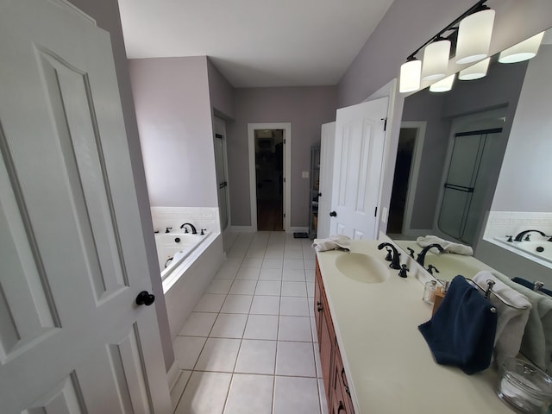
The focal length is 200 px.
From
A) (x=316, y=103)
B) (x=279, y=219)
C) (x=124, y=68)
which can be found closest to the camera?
(x=124, y=68)

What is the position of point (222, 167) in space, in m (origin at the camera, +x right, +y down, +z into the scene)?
(-0.96, -0.71, 3.65)

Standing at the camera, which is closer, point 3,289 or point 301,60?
point 3,289

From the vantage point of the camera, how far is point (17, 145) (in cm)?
52

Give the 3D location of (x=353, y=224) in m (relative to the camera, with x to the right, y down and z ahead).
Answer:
(0.85, 0.19, 2.21)

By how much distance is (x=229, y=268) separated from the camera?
113 inches

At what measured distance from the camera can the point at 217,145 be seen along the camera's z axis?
3281mm

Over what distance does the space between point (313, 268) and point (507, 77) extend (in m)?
2.49

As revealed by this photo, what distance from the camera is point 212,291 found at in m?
2.39

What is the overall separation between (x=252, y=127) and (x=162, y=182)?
185 cm

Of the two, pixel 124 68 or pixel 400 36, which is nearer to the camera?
pixel 124 68

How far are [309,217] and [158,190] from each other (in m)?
2.62

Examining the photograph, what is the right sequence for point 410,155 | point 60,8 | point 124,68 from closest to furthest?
point 60,8 → point 124,68 → point 410,155

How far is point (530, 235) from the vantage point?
2.35 ft

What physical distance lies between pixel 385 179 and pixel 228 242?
9.32 feet

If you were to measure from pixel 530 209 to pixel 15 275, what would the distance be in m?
1.59

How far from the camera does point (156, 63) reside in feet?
7.99

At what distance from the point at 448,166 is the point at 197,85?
2658 millimetres

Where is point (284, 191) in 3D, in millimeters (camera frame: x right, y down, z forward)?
(162, -299, 3994)

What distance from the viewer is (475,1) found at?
88 cm

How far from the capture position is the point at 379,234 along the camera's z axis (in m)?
1.77

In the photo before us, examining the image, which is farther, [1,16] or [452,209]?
[452,209]

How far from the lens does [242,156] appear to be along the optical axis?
12.6ft
